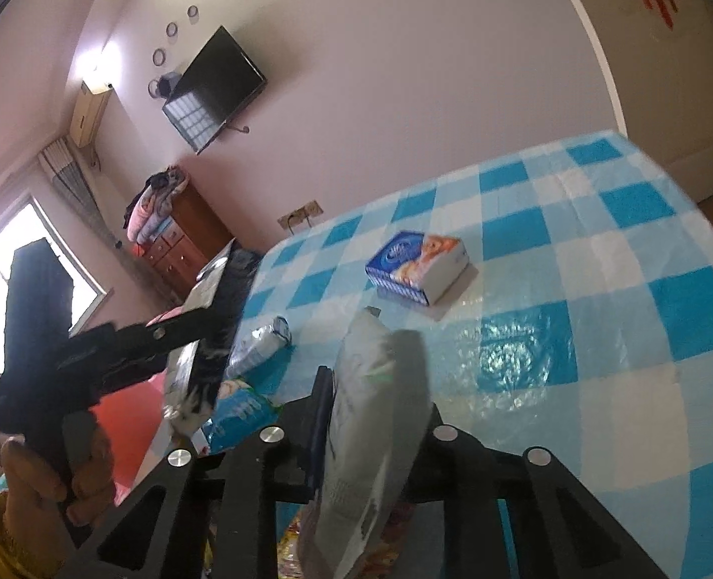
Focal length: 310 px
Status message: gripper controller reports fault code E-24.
Q: In terms of depth, which comes first from the camera: the spot at [418, 268] or point [312, 425]?
A: point [312, 425]
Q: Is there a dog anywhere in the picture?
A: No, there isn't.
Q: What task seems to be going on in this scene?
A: A hand-held gripper seems to be picking up wrappers and packets from a table.
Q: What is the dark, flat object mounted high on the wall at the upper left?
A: A television
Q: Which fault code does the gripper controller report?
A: E-24
Q: Estimate the distance that separates point [614, 210] and point [467, 250].
A: 0.134 m
